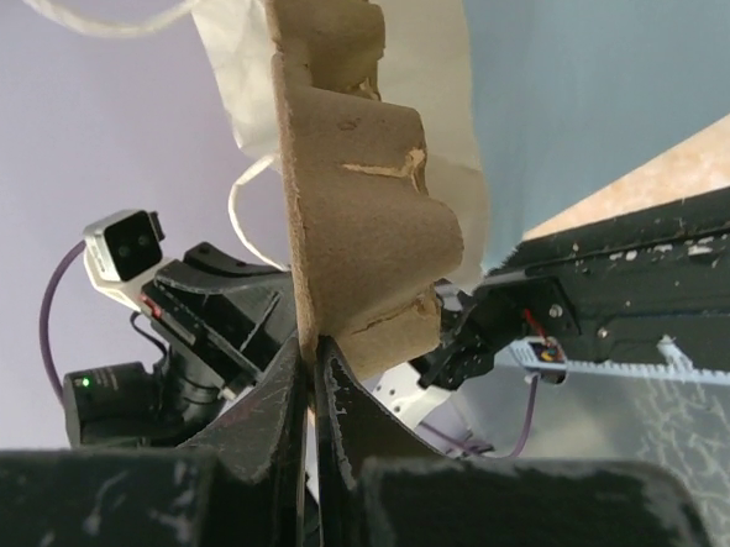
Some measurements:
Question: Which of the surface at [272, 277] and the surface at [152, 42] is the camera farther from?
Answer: the surface at [152, 42]

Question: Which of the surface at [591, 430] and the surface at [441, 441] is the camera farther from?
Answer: the surface at [441, 441]

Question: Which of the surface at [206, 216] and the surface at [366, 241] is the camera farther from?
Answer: the surface at [206, 216]

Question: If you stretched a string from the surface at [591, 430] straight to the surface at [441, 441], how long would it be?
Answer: 33.3 cm

